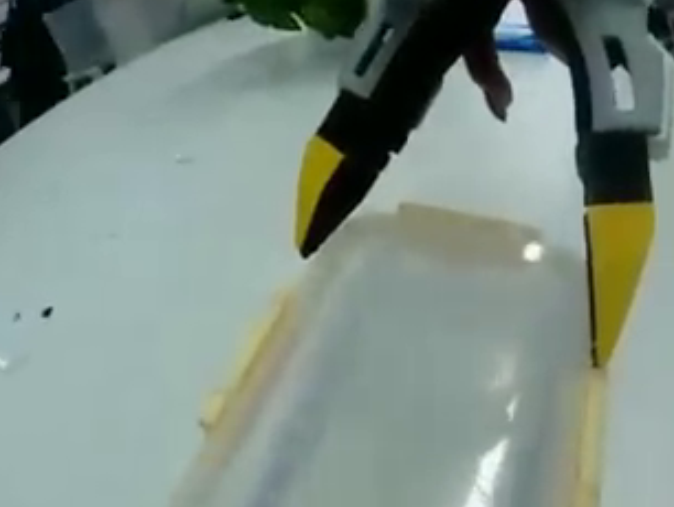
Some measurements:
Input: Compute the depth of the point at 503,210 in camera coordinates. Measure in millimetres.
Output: 318 mm.
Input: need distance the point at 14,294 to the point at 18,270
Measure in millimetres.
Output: ~37 mm
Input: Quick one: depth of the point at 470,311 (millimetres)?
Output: The camera is 216 mm from the point at 470,311.
